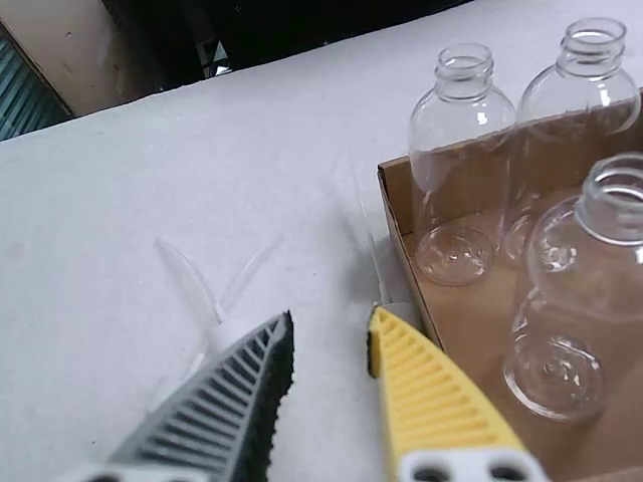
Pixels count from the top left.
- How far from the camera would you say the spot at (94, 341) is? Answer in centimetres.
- 25.8 centimetres.
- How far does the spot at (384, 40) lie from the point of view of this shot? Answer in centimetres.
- 39.7 centimetres.
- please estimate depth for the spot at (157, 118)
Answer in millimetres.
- 397 millimetres.
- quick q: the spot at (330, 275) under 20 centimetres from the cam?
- No.
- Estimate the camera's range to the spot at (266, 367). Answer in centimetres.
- 10.5 centimetres.
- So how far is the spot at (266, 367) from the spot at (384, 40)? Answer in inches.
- 14.3 inches.
